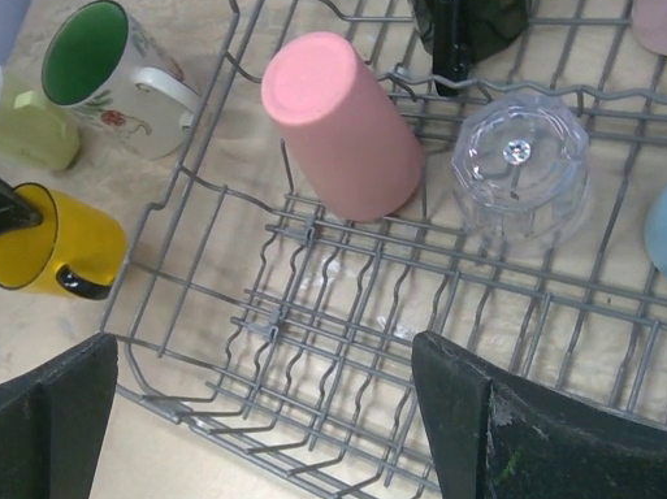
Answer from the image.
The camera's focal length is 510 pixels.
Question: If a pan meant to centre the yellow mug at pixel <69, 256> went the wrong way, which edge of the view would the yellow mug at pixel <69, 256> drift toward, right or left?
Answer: left

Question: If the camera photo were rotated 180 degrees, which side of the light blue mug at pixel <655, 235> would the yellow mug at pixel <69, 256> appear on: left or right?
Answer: right

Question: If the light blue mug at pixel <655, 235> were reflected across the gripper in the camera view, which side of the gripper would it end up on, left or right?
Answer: left

